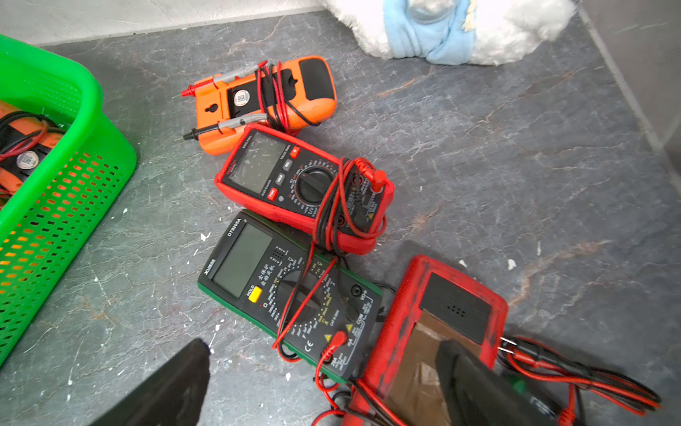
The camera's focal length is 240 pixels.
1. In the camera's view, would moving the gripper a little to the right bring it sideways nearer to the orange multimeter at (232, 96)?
no
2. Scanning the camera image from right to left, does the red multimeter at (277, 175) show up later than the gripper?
yes
